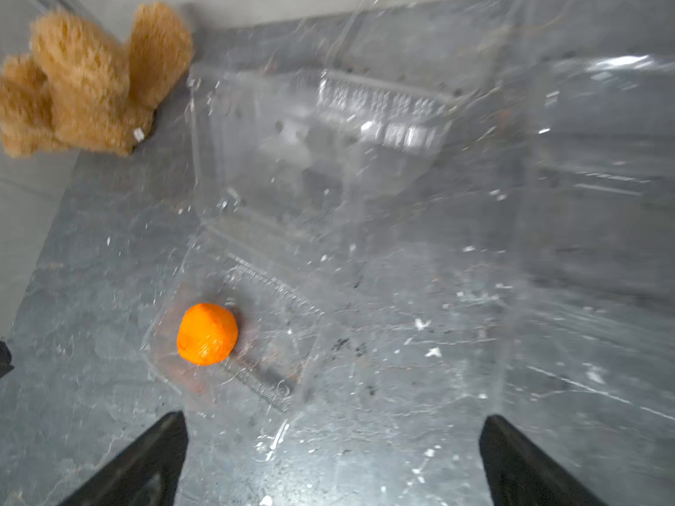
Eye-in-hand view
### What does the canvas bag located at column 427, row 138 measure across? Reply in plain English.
I don't see any canvas bag in this image.

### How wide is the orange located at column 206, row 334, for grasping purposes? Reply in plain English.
I'd estimate 5.6 cm.

